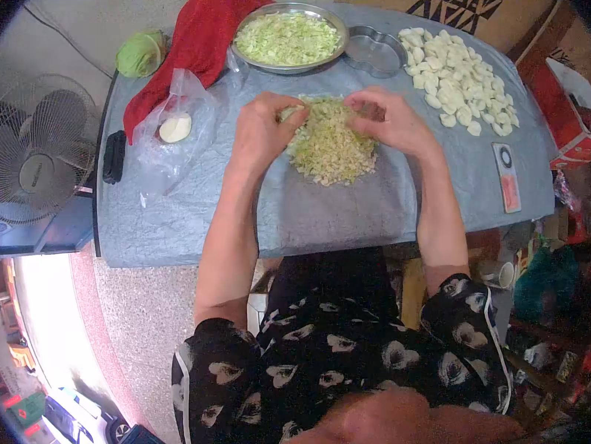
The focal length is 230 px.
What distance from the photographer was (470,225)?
0.353 meters

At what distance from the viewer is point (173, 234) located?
349 mm

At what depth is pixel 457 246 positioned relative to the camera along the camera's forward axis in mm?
287

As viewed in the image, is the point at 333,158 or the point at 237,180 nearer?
the point at 237,180

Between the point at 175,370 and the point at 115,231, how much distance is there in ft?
0.940

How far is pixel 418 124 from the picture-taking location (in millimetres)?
250

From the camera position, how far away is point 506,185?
34.0 cm

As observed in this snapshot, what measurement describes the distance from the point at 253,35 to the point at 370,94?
0.754ft

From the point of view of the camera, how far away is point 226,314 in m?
0.310

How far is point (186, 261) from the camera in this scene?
0.356 meters

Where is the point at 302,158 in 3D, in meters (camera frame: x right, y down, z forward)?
(0.011, -0.096, 0.338)

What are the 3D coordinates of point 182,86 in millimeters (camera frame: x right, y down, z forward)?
(-144, -172, 226)

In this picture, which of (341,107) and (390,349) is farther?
(341,107)

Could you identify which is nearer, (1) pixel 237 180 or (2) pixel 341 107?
(1) pixel 237 180

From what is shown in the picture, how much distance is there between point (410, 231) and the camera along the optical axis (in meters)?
0.353

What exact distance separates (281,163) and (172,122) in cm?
22.1

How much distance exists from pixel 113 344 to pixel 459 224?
1898 mm

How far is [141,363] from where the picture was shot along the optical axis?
105.1cm

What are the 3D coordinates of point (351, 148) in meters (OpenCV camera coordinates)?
(0.085, -0.112, 0.327)

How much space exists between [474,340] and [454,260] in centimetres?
13.5

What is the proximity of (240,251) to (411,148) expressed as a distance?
0.268m
